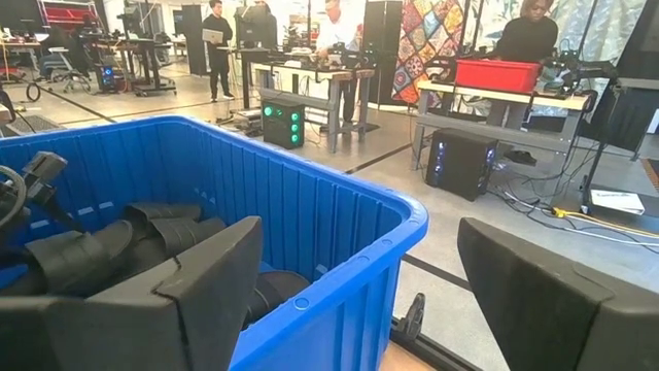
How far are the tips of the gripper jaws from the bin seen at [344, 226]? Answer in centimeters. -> 28.6
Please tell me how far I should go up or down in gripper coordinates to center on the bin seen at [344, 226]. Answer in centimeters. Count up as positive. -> -12.9
